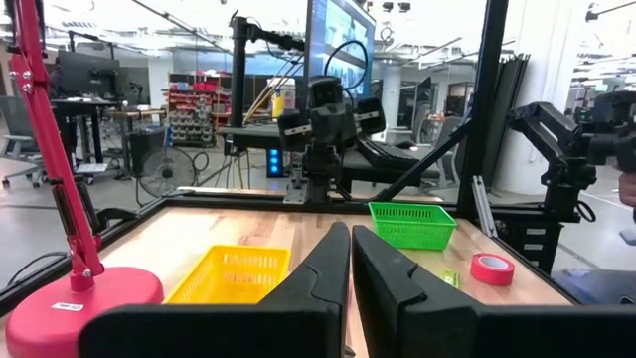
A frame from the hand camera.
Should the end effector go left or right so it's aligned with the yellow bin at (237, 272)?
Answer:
left
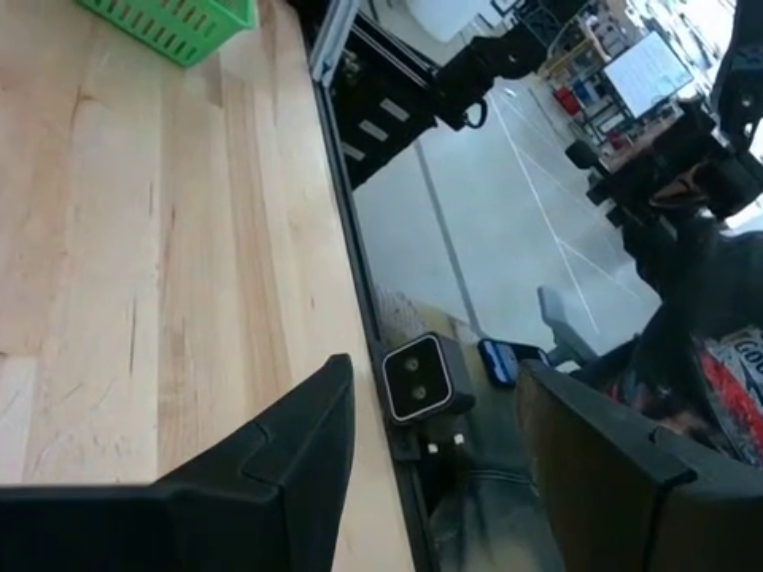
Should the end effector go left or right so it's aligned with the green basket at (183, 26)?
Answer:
left
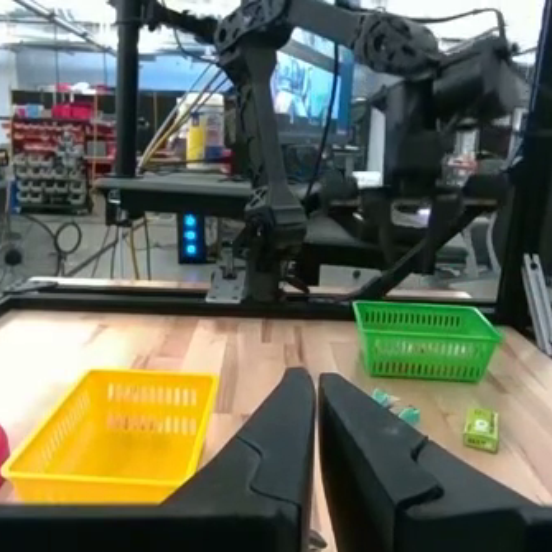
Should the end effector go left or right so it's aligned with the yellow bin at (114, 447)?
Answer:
left
